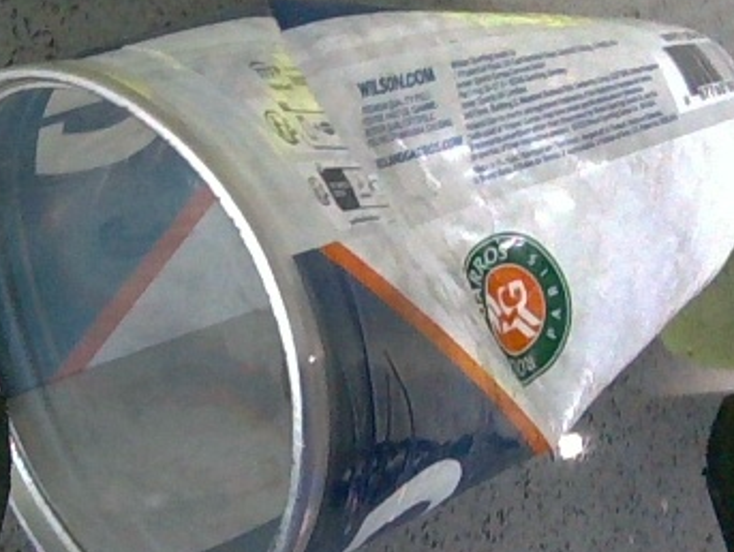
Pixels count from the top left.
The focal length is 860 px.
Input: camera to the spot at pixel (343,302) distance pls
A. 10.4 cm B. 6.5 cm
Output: A
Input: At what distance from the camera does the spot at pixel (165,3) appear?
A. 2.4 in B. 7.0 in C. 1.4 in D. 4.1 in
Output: B
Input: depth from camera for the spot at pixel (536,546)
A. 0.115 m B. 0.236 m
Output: B
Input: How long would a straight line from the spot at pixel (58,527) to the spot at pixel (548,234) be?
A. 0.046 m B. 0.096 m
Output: B
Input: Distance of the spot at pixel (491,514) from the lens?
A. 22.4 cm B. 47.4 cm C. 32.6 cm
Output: A
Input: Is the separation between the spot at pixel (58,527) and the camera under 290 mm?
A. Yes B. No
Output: A
